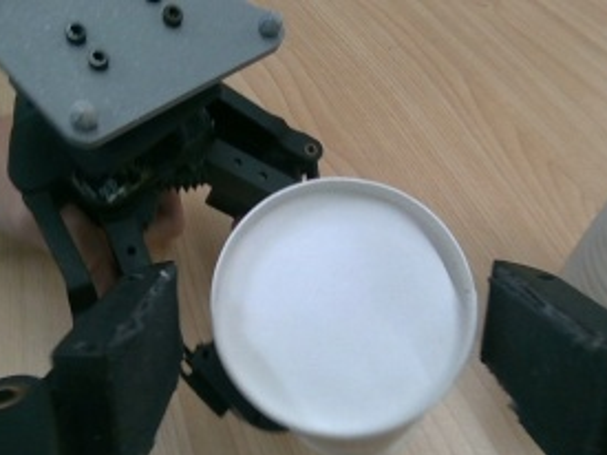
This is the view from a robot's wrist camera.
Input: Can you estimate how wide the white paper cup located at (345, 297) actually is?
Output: 6.9 centimetres
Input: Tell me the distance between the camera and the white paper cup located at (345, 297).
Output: 12.7 centimetres
